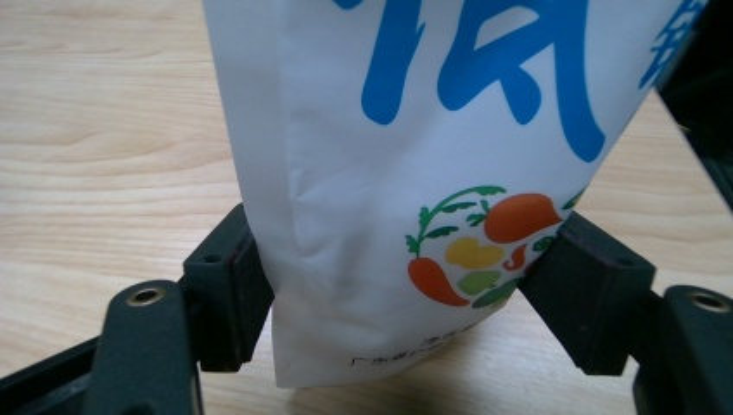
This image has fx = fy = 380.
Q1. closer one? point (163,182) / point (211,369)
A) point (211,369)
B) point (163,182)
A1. A

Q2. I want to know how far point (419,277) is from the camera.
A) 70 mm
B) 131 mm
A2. A

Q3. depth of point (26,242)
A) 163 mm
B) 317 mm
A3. A

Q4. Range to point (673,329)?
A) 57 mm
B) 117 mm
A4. A

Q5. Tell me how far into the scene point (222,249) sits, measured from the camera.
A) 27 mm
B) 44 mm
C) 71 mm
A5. C

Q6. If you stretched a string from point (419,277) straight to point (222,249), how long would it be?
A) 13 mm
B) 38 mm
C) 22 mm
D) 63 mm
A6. B

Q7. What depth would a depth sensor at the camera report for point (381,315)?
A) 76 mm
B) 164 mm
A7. A

